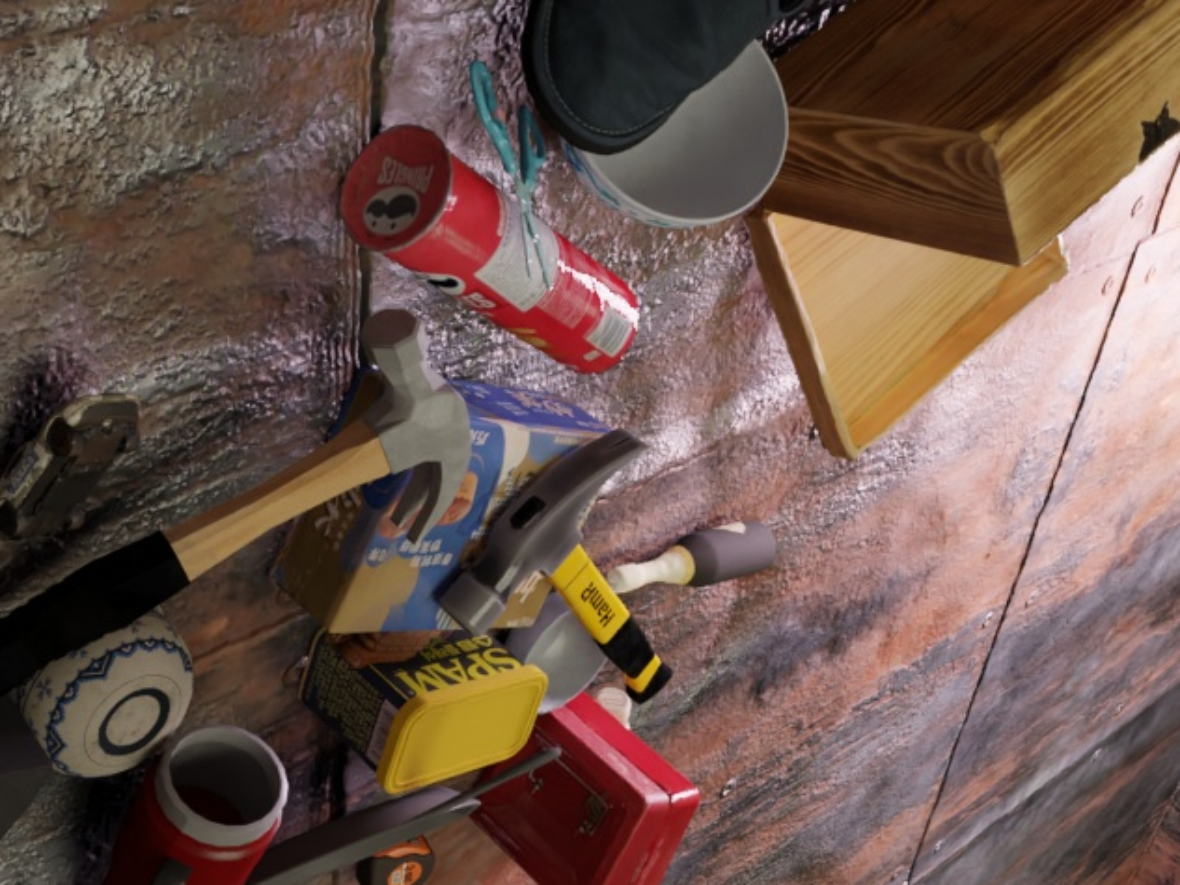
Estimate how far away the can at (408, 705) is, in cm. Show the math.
Opposite edges: (301, 691), (544, 696)
Physical span ≈ 16.6 cm
Apparent span = √((544 - 301)² + (696 - 691)²) = 243 px
Focal length ≈ 1710 px
Distance = focal length · physical span / apparent span = 1710 · 16.6 / 243 = 116.8 cm
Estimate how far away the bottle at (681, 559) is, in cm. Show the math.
Opposite edges: (605, 577), (777, 543)
Physical span ≈ 14.2 cm
Apparent span = √((777 - 605)² + (577 - 543)²) = 175 px
Distance = focal length · physical span / apparent span = 1710 · 14.2 / 175 = 138.8 cm
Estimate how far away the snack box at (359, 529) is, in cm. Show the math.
Opposite edges: (524, 390), (329, 633)
Physical span ≈ 20.3 cm
Apparent span = √((524 - 329)² + (633 - 390)²) = 312 px
Distance = focal length · physical span / apparent span = 1710 · 20.3 / 312 = 111.3 cm
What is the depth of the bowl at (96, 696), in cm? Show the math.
Opposite edges: (37, 742), (192, 663)
Physical span ≈ 10.1 cm
Apparent span = √((192 - 37)² + (742 - 663)²) = 174 px
Distance = focal length · physical span / apparent span = 1710 · 10.1 / 174 = 99.3 cm
